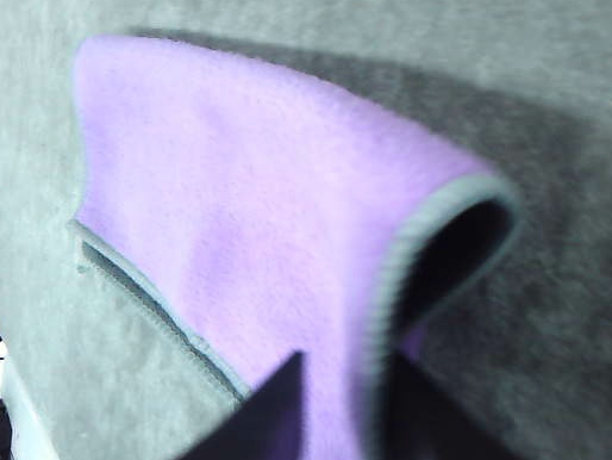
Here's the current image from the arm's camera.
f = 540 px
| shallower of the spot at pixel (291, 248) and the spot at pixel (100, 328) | The spot at pixel (291, 248) |
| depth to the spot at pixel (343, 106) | 0.128m |
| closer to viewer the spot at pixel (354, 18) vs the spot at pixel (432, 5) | The spot at pixel (432, 5) |
